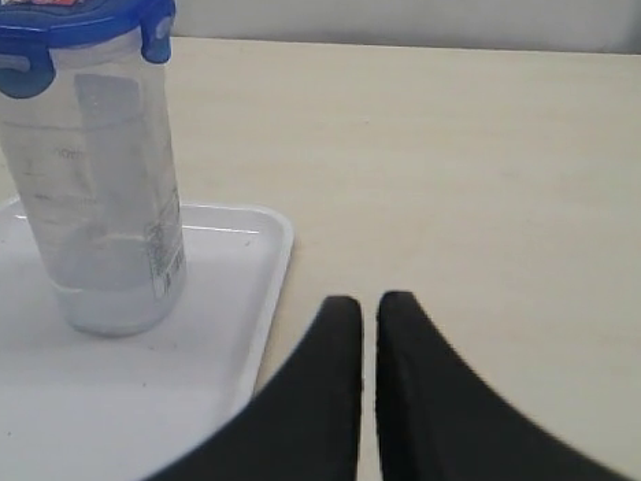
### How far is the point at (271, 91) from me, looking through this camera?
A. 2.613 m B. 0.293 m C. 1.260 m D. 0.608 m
D

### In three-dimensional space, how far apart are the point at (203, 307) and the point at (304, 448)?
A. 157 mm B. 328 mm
B

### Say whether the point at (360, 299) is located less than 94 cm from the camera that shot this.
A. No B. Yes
B

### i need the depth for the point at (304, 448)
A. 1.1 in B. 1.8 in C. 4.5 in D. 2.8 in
D

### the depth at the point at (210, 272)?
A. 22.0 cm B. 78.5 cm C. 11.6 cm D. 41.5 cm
D

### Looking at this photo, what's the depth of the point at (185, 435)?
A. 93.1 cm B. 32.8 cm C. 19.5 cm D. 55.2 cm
B

